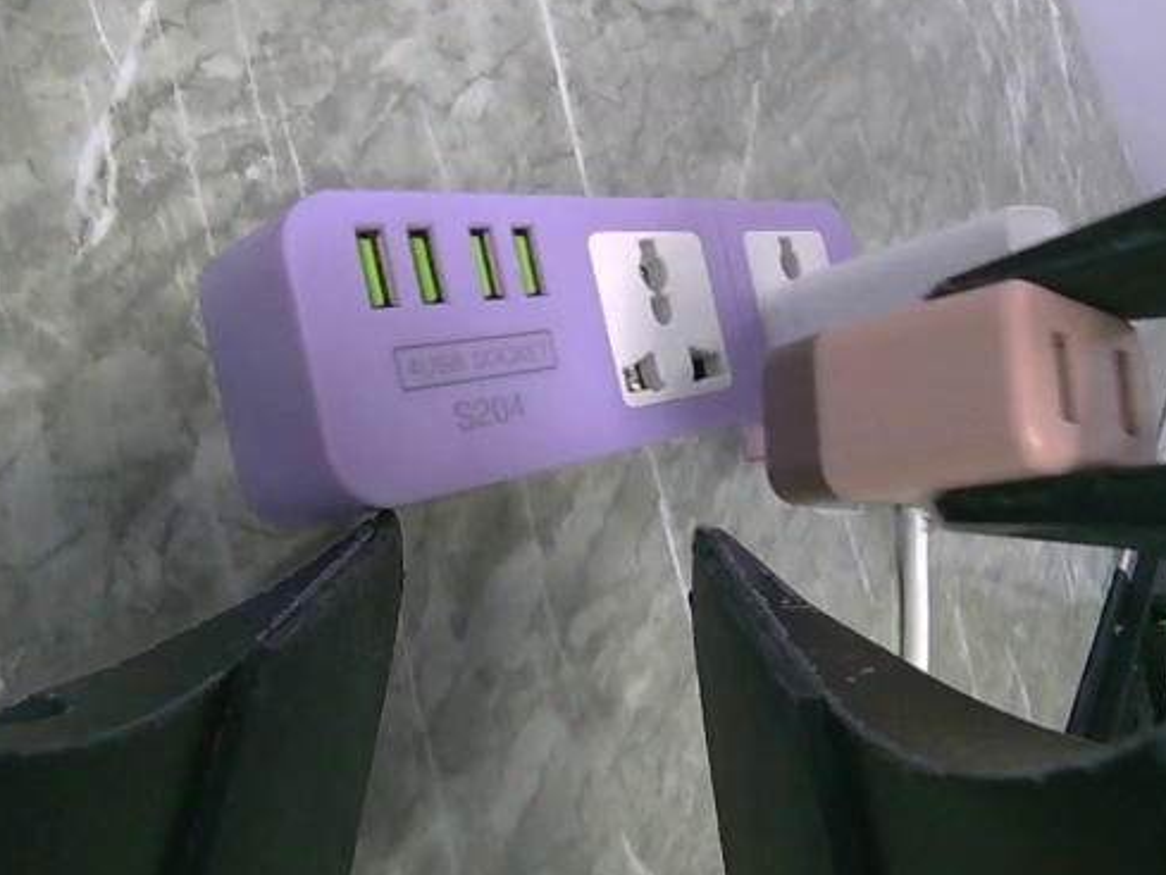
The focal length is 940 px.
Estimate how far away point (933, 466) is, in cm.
12.6
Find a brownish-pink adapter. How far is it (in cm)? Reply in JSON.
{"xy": [871, 413], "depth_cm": 13.3}
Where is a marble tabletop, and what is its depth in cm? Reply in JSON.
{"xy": [60, 213], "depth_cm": 14.2}
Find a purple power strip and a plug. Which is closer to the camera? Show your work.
Purple power strip: pixel (442, 356), depth: about 14.7 cm
Plug: pixel (892, 265), depth: about 18.6 cm
Compare the depths: 14.7 < 18.6
Closer: purple power strip
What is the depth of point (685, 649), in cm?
21.9
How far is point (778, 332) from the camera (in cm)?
20.6
